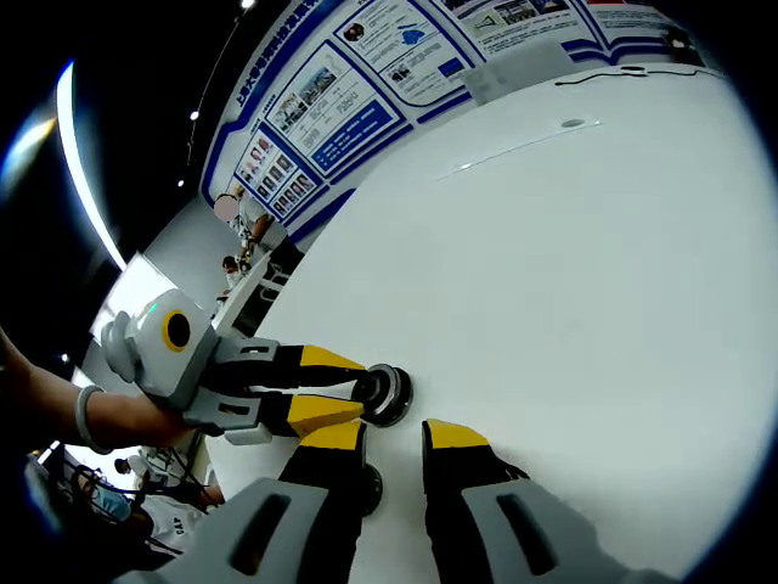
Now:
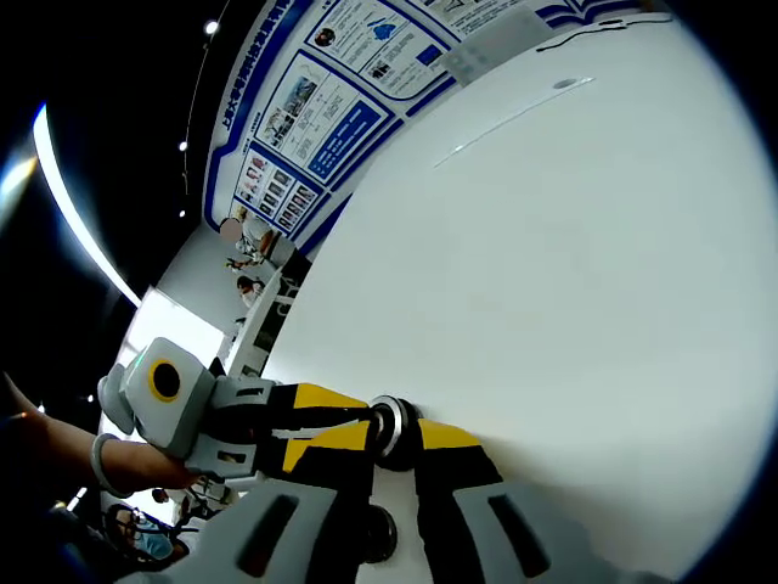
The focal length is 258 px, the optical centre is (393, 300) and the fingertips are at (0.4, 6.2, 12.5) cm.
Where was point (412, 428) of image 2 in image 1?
[404, 393]
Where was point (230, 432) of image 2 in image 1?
[232, 387]
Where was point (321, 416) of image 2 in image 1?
[325, 374]
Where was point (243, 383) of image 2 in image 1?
[247, 342]
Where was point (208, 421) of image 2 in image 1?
[210, 375]
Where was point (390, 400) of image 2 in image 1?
[387, 368]
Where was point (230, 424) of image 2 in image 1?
[233, 378]
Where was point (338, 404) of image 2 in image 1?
[341, 365]
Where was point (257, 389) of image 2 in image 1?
[261, 348]
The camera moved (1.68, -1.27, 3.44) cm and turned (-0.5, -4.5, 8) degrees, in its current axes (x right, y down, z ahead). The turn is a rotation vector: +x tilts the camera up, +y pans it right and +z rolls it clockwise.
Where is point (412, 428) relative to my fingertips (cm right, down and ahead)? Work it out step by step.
Match in image 1: (404, 393)
Lens distortion: too large to triangulate
Depth by eye ~ 12.4 cm
Right of the camera ~ 1.0 cm
Down from the camera ~ 6.8 cm
Offset = (right, down, depth) - fingertips = (1.0, 6.8, 12.4) - (0.4, 6.2, 12.5) = (0.6, 0.6, -0.1) cm
Between the fingers? yes
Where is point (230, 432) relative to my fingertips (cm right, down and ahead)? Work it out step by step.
Match in image 1: (232, 387)
Lens distortion: too large to triangulate
Depth by eye ~ 14.1 cm
Right of the camera ~ -11.8 cm
Down from the camera ~ 9.6 cm
Offset = (right, down, depth) - fingertips = (-11.8, 9.6, 14.1) - (0.4, 6.2, 12.5) = (-12.2, 3.4, 1.6) cm
Between the fingers? no
